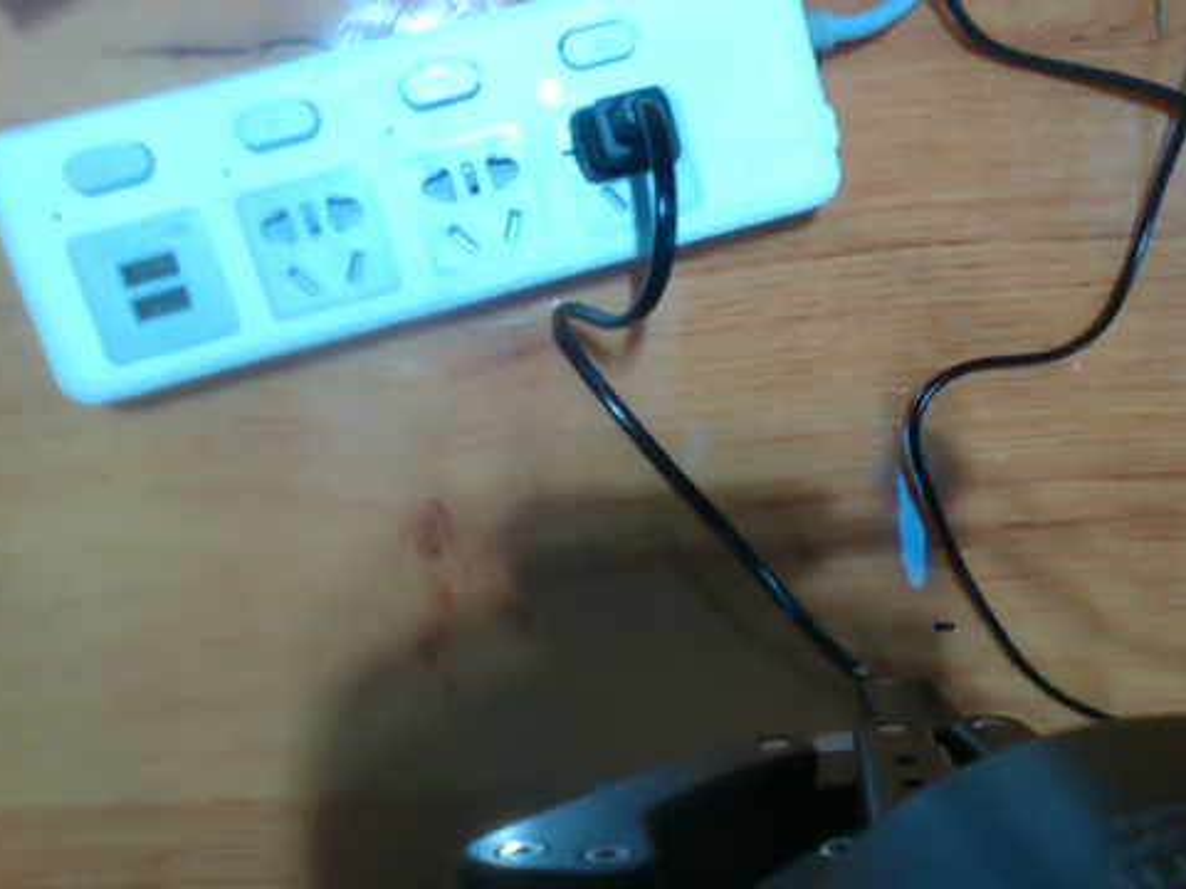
How much jaw opening does the socket near <312, 218> require in inches? Use a full sentence.
Answer: The breadth of the socket near <312, 218> is about 1.3 inches.
how far apart the small black plug near <609, 137> and the socket near <312, 218>
Answer in inches. Use a full sentence.
Answer: Going straight from the small black plug near <609, 137> to the socket near <312, 218> covers 3.1 inches.
Camera-to-socket near <312, 218> range in inches? Use a full sentence.
Answer: From where the picture was taken, the socket near <312, 218> is about 11.3 inches away.
